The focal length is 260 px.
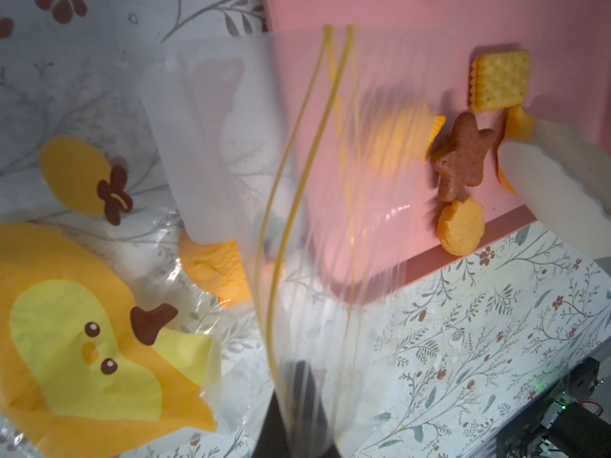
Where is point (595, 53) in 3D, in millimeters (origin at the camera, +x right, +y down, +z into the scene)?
(237, -135, 221)

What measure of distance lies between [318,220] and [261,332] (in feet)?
0.244

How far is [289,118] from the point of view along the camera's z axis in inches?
5.35

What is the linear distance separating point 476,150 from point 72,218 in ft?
0.744

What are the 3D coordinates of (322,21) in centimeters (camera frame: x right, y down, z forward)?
(0.9, -9.9, 13.1)

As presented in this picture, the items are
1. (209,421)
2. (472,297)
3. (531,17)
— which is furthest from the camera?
(472,297)

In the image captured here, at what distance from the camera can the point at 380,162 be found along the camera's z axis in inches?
6.42

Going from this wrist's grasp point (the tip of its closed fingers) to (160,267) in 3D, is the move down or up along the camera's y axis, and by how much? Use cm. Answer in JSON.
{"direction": "up", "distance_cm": 3.2}

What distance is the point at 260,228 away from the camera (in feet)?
0.475

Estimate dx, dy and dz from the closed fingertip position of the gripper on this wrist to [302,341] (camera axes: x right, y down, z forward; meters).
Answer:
(0.002, 0.022, 0.083)

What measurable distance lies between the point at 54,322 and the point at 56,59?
0.103 meters

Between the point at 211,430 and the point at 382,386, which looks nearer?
the point at 211,430

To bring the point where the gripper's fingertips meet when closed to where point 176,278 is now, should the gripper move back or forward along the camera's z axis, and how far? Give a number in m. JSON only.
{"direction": "forward", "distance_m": 0.040}

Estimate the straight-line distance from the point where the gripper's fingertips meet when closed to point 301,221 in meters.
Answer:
0.079

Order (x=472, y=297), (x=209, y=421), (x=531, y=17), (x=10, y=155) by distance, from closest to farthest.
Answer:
(x=10, y=155) < (x=209, y=421) < (x=531, y=17) < (x=472, y=297)

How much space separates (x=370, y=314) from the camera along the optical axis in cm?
19.9

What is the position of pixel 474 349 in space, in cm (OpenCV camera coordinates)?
(17.0, 11.4, 26.9)

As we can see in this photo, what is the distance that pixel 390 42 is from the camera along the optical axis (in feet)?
0.485

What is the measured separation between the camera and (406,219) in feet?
0.611

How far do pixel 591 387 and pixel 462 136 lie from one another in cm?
47.7

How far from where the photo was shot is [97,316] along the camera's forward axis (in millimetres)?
115

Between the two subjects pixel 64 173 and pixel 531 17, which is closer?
pixel 64 173

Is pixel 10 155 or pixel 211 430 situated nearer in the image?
pixel 10 155

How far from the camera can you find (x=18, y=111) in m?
0.095

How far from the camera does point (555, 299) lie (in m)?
0.310

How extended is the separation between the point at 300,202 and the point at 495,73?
153 millimetres

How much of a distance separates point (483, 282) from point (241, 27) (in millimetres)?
270
